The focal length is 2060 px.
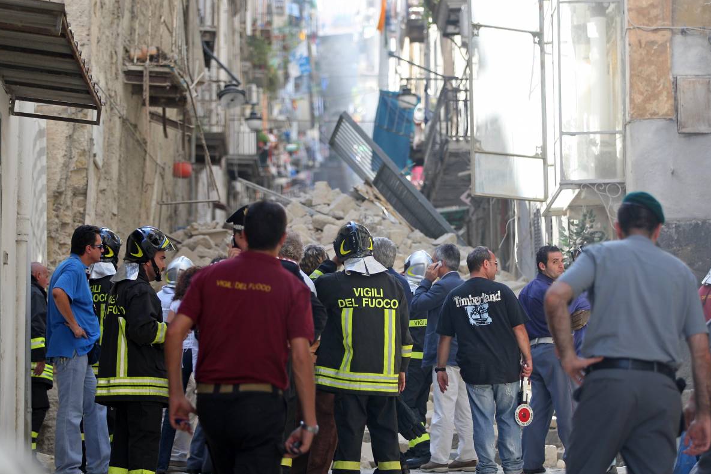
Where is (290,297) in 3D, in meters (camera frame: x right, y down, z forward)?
(-0.32, 0.30, 10.08)

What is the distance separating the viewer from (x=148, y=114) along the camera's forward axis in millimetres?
32156

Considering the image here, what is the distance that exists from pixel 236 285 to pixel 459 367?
729 cm

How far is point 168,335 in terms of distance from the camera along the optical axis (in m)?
10.0

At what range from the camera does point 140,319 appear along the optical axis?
45.9ft

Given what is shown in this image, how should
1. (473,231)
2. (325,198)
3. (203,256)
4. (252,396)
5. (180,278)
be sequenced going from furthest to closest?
(473,231) → (325,198) → (203,256) → (180,278) → (252,396)

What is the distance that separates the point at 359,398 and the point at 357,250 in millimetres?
1114

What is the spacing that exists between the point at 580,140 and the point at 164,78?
268 inches

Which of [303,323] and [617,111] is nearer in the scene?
[303,323]

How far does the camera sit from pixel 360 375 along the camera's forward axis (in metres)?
14.2

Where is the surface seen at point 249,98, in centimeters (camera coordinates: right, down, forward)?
(-391, -514, 7613)

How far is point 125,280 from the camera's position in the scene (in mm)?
14367

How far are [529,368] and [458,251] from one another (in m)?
3.38

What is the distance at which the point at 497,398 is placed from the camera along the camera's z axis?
1636cm

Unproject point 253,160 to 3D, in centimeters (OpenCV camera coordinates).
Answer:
(-329, -247, 6638)

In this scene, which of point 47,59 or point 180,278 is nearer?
point 47,59

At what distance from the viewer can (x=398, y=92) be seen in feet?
188

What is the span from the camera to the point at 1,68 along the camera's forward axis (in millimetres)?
15602

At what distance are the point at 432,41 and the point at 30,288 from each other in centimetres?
5878

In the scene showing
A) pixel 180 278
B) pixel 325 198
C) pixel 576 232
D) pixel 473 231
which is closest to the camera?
pixel 180 278

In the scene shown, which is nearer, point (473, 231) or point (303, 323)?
point (303, 323)

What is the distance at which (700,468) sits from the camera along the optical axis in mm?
10930

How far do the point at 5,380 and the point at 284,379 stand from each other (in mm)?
7427
